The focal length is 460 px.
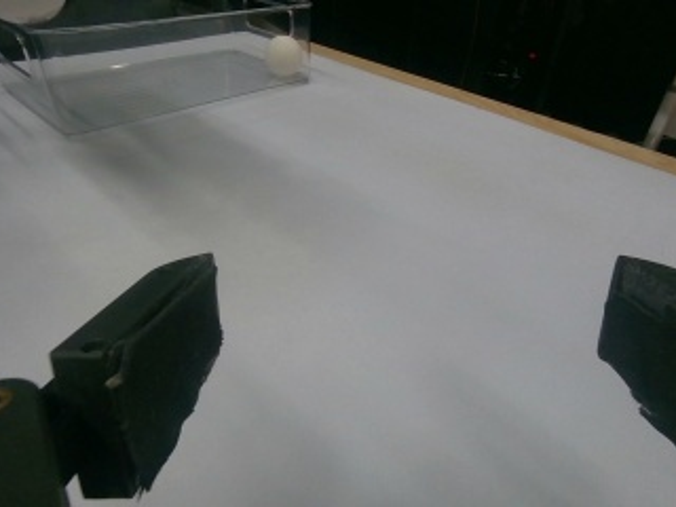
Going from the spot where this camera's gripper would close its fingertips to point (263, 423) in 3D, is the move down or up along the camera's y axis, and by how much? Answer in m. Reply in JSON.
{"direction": "down", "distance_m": 0.058}

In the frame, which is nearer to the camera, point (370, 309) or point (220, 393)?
point (220, 393)

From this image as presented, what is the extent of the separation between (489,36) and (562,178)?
1281mm

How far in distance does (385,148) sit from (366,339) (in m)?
0.21

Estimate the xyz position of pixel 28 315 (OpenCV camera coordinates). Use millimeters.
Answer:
(-141, 29, 217)

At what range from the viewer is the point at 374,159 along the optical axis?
35.9 centimetres

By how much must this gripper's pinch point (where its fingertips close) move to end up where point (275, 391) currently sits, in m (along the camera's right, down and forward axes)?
(-0.040, 0.049, 0.075)

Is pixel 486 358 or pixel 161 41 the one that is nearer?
pixel 486 358

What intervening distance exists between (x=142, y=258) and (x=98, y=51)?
189 mm

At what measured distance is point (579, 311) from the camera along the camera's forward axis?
228mm

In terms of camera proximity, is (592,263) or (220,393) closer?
(220,393)

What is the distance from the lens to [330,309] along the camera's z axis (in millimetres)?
225

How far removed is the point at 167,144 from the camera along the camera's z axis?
365mm

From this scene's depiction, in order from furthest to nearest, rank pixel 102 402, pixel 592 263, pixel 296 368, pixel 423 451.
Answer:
1. pixel 592 263
2. pixel 296 368
3. pixel 423 451
4. pixel 102 402

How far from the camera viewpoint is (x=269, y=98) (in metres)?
0.46

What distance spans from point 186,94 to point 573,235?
0.34 metres

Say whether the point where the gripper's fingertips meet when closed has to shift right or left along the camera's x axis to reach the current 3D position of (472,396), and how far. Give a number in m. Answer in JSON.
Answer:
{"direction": "right", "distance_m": 0.040}

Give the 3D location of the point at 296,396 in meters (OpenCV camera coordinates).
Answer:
(-0.016, 0.057, 0.185)

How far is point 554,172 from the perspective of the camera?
354mm

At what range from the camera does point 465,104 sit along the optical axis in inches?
18.50

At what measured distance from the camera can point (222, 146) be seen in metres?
0.37

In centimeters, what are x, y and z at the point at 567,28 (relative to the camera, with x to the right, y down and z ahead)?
(67.2, -66.0, 130.1)

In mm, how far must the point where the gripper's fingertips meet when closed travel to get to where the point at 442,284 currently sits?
137

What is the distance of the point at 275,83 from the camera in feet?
1.56

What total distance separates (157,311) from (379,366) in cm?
13.9

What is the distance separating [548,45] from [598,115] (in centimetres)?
26.4

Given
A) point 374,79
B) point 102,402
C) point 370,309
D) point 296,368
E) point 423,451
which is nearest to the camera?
point 102,402
